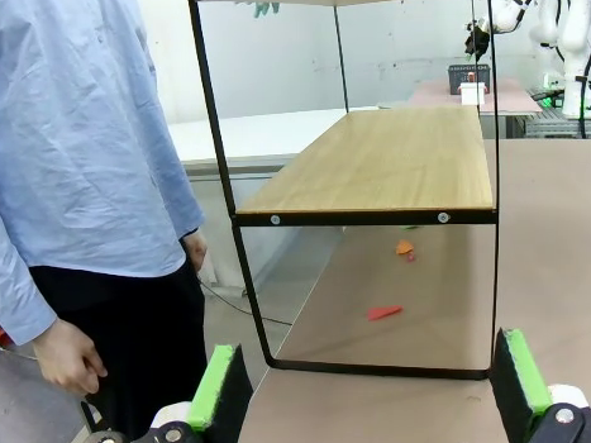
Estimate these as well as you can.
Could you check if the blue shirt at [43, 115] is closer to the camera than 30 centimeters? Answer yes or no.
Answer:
no
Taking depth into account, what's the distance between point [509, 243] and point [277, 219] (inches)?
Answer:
around 14 inches
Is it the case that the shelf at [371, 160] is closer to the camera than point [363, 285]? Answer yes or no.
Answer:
yes
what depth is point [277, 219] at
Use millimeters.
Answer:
around 357 millimeters
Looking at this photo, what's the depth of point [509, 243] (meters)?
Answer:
around 0.56 meters
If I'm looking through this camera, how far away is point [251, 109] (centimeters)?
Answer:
around 229 centimeters
